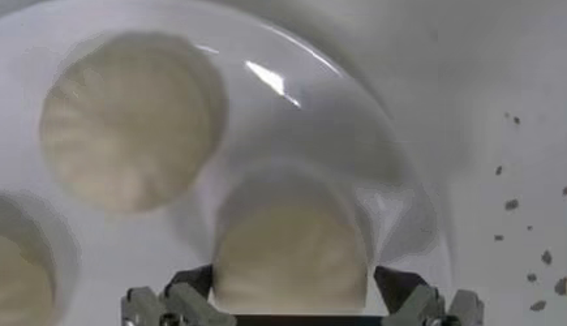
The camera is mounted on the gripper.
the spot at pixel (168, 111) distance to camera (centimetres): 19.5
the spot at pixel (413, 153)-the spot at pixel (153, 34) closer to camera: spot at pixel (153, 34)
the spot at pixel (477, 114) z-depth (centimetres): 25.2
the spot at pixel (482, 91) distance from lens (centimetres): 25.2
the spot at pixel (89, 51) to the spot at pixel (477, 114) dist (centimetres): 21.6
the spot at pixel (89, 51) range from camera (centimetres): 21.1
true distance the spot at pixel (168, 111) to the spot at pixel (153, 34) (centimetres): 4.5
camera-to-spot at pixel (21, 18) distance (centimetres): 19.9
